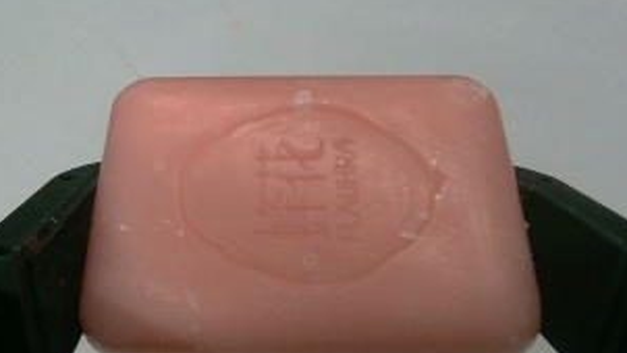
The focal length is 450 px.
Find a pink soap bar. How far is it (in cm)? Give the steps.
Pixel: (310, 219)
Edges: (94, 219), (522, 219)
Apparent size = 522 - 94 = 428 px
Actual size: about 7.4 cm
Depth = focal length * actual size / apparent size = 450 * 7.4 / 428 = 7.8 cm
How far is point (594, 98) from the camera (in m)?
0.228
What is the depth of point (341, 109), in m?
0.083
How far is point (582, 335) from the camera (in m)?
0.071
